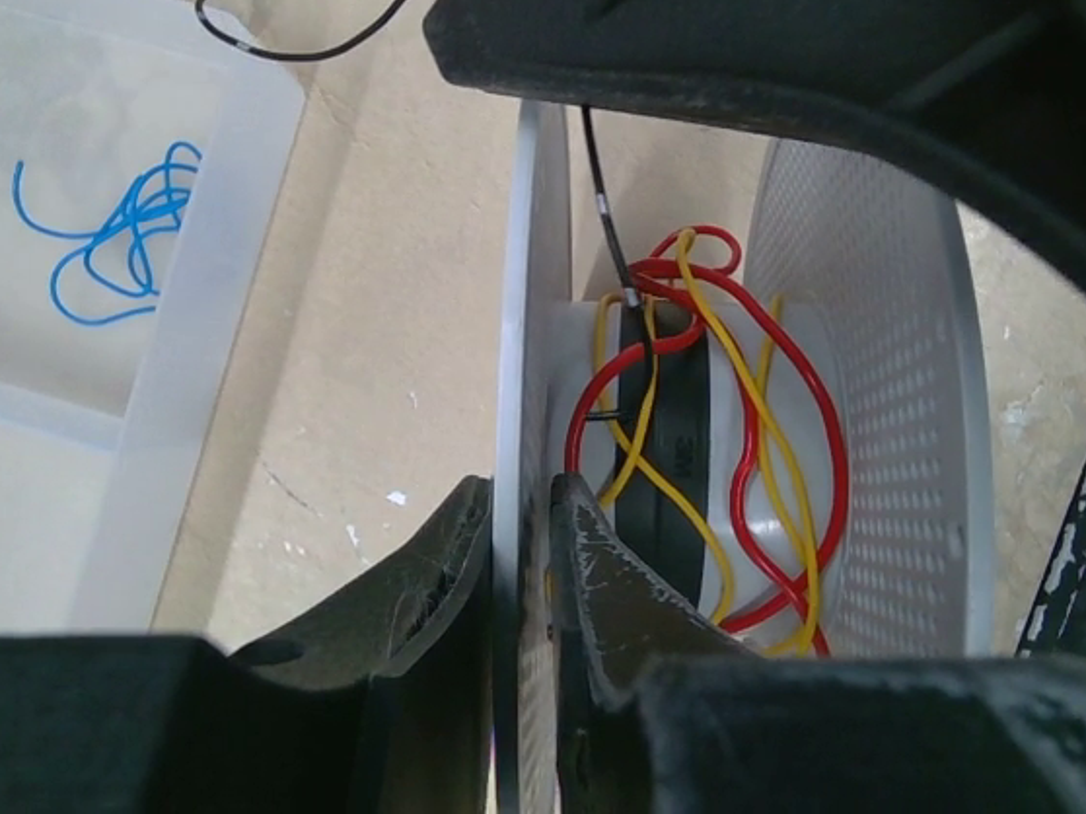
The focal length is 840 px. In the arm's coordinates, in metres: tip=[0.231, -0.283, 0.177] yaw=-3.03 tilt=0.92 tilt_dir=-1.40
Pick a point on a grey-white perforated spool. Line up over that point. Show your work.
Grey-white perforated spool: pixel (882, 367)
Going straight down, the gripper lands at: (578, 462)
Error right in the image ≈ 0.062 m
Error up in the image ≈ 0.023 m
Image right, in the arm's axes = (cos(yaw), sin(yaw)) = (cos(-3.03), sin(-3.03)) = (-0.994, -0.111)
Image up, in the arm's axes = (-sin(yaw), cos(yaw)) = (0.111, -0.994)
Move = error right × image right + error up × image up = 0.062 × (-0.994, -0.111) + 0.023 × (0.111, -0.994) = (-0.059, -0.030) m
Goal = tip + move = (0.231, -0.283) + (-0.059, -0.030) = (0.172, -0.313) m
Length of the move = √((-0.059)² + (-0.030)²) = 0.066 m
Lined up already (within 0.02 m)? 0.066 ≥ 0.02, so no
